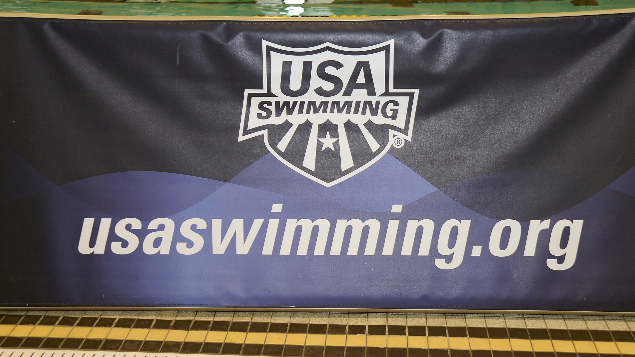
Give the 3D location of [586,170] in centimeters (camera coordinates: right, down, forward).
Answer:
(125, -4, 216)

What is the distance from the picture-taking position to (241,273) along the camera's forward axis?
2348 millimetres

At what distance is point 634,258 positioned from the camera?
2232mm

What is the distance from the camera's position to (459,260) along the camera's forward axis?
2.29 m

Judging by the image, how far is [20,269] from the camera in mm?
2340

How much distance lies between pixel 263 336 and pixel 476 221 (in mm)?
1183

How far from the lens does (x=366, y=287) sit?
235 centimetres

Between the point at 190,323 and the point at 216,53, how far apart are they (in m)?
1.35

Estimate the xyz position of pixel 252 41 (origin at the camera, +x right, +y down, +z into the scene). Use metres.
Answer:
(-0.30, -0.63, 2.12)

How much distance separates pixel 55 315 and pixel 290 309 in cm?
123

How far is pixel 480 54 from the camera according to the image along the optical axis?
82.4 inches

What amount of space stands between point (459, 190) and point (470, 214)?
13cm

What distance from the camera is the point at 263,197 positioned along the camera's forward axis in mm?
2268

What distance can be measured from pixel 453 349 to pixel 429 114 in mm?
1098

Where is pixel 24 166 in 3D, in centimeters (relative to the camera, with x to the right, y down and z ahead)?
(-141, -6, 223)

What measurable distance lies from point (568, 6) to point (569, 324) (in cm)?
154

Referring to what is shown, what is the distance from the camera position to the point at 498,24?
2061 mm

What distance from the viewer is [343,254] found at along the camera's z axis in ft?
7.60
